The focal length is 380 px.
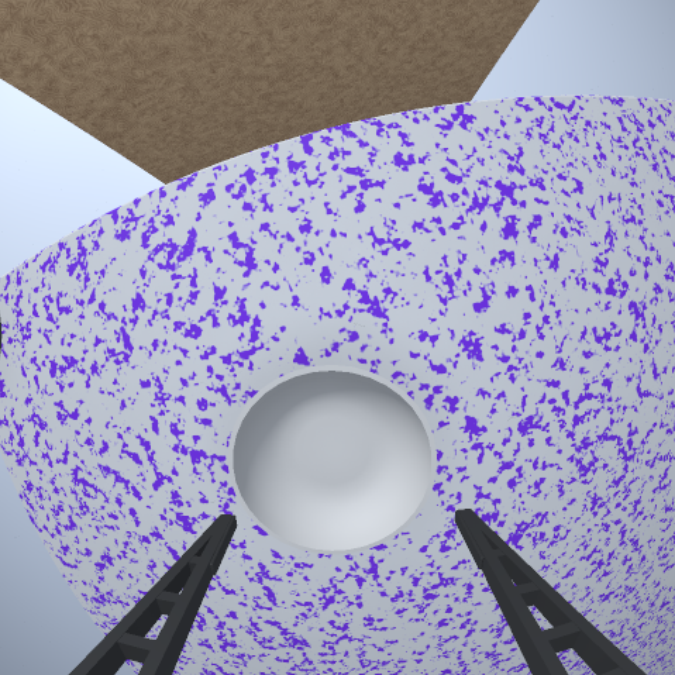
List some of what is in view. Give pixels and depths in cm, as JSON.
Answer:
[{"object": "bowl", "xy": [331, 460], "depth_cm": 22.5}]

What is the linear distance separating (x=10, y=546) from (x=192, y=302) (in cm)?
168.4

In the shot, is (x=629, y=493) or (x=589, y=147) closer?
(x=589, y=147)

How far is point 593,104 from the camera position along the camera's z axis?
0.676 feet

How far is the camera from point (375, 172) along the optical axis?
214mm

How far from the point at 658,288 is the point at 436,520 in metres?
0.24

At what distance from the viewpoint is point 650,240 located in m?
0.21

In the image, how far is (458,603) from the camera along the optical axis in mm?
240

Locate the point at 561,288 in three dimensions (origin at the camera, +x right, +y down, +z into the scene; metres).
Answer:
(0.146, -0.033, 0.219)

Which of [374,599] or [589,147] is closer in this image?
[589,147]

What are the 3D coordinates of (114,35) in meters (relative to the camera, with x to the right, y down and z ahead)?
(-0.287, -0.388, 0.323)

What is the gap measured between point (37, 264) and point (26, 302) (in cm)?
3.0

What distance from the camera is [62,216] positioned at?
872 mm

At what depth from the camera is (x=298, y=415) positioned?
0.730 feet

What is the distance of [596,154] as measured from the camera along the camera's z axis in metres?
0.21

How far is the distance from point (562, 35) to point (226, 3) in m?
1.12

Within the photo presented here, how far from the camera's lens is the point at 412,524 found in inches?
9.17

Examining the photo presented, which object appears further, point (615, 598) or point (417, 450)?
point (615, 598)
